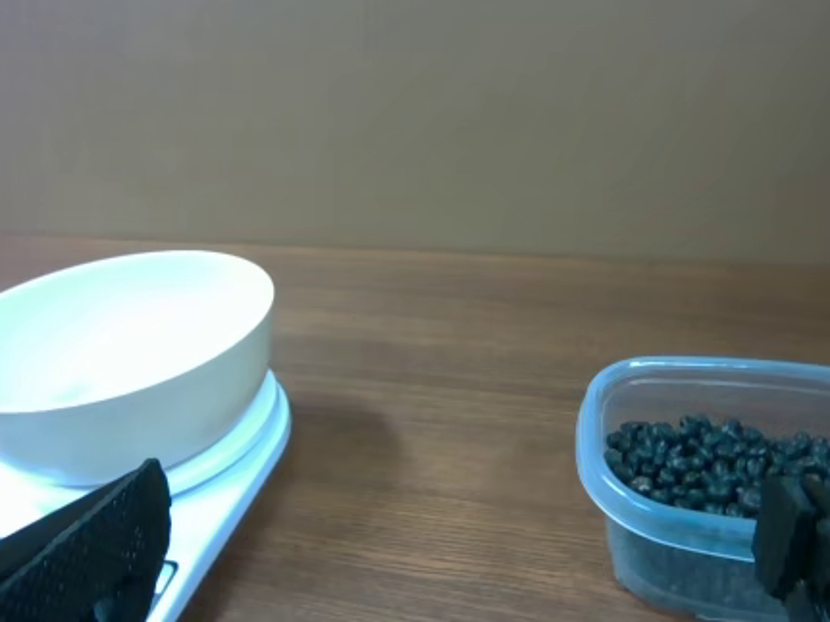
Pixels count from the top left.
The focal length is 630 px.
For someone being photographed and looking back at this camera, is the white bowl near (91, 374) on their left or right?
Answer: Right
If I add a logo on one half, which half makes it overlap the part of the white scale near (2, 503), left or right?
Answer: Left
